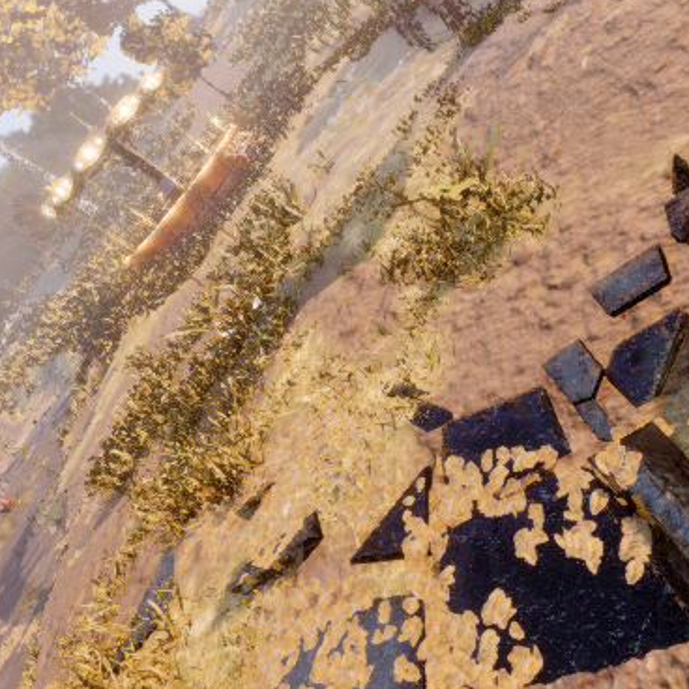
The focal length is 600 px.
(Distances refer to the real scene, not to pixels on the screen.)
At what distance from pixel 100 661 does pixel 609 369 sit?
6.51m

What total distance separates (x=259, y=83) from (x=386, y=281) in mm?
31364

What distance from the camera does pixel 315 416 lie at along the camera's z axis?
23.2ft

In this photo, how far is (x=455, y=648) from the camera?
409cm

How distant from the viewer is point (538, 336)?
5100 mm

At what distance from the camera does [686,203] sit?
13.9 ft

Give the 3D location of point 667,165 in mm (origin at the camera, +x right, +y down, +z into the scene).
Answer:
(2866, -1582, 4866)

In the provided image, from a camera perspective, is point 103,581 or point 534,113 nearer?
point 534,113

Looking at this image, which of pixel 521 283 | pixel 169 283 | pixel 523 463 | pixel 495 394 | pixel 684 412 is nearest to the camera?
pixel 684 412

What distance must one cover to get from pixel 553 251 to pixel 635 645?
345 cm

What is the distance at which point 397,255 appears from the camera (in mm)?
8195

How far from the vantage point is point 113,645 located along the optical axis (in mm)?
7927

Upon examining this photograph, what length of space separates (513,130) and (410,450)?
4.39 metres

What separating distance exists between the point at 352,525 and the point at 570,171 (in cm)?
421

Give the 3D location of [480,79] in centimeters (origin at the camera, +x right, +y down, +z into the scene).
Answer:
(218, -425, 897)

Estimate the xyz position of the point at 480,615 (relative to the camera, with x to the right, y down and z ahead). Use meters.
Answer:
(0.91, 1.73, 4.05)

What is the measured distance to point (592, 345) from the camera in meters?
4.53

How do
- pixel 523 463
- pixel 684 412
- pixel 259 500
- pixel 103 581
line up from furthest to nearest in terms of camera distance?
pixel 103 581
pixel 259 500
pixel 523 463
pixel 684 412

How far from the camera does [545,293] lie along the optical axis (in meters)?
5.33

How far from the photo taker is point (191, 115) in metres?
47.7

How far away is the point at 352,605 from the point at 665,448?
115 inches

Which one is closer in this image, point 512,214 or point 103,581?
point 512,214

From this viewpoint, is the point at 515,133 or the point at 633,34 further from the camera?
the point at 515,133
